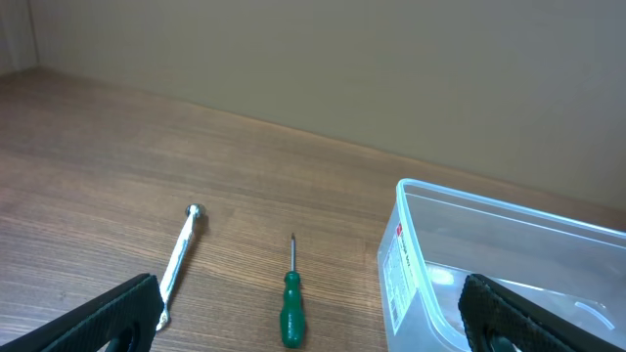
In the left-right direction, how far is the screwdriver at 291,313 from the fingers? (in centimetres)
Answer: Left: 1.8 centimetres.
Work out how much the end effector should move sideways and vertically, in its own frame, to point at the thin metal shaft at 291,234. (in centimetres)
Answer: Left: 2.6 centimetres / down: 14.7 centimetres.
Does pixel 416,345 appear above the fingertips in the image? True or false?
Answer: False.
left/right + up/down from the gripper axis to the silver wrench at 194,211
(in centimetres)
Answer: Left: 12.6 centimetres / down: 10.7 centimetres.
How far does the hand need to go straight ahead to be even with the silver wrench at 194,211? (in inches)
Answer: 8.3 inches.
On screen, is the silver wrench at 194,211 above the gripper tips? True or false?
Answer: True.
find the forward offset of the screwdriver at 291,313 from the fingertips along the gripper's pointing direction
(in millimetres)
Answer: 115 millimetres.
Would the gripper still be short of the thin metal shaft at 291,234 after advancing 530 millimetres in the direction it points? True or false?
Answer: False.
